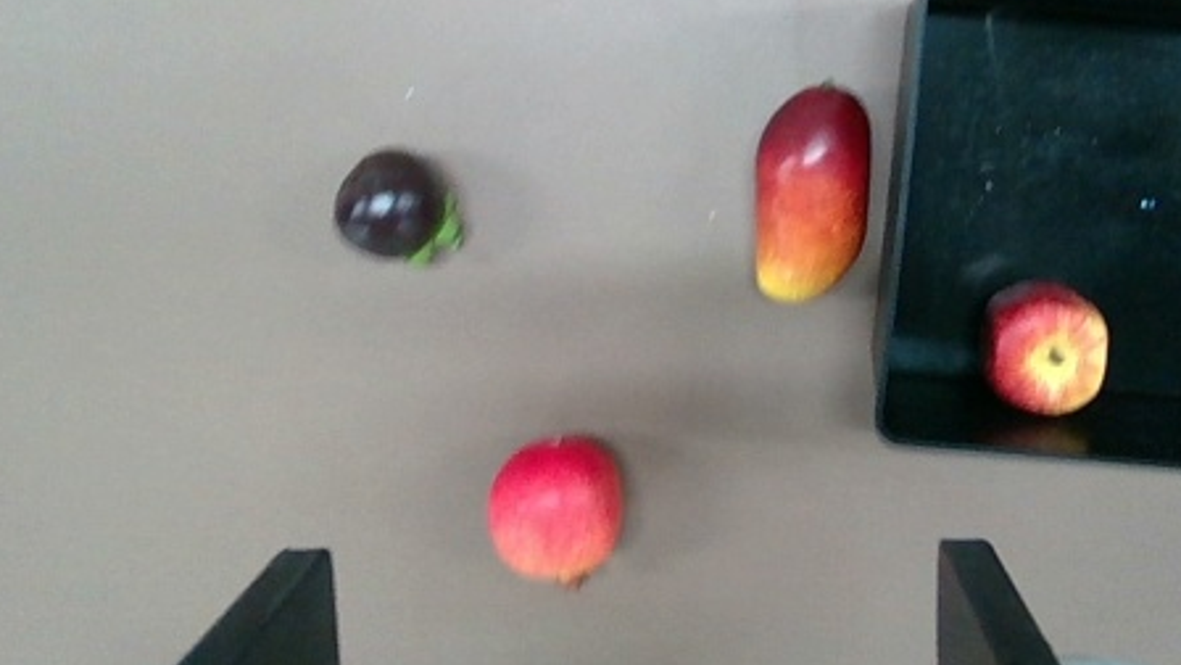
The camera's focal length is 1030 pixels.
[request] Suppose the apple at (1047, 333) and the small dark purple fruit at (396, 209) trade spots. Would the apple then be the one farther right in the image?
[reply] no
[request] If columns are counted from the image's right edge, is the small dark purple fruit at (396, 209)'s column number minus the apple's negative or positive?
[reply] positive
